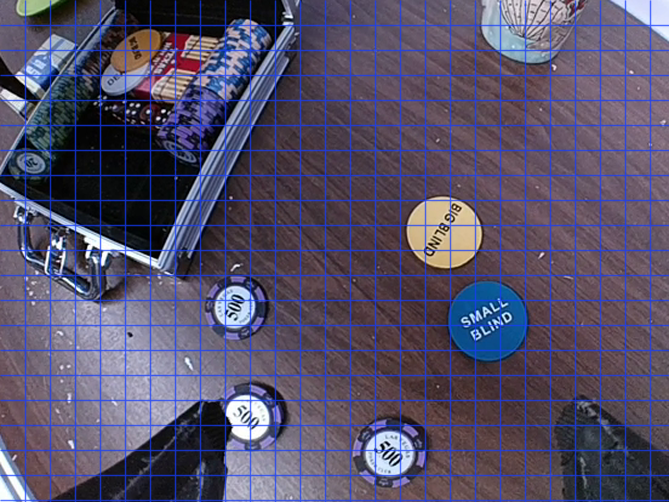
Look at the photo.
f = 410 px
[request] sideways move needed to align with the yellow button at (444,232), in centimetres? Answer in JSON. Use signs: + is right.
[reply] {"right_cm": 3.4}
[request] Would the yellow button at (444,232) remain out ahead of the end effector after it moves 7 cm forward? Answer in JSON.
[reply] {"value": true}
